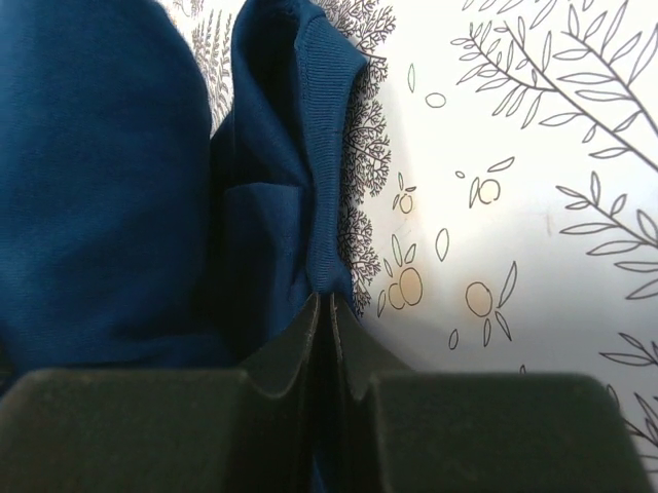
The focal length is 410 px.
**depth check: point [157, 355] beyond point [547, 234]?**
Yep

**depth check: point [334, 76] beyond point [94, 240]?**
Yep

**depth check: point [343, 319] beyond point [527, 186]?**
Yep

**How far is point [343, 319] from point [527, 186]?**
5.8 centimetres

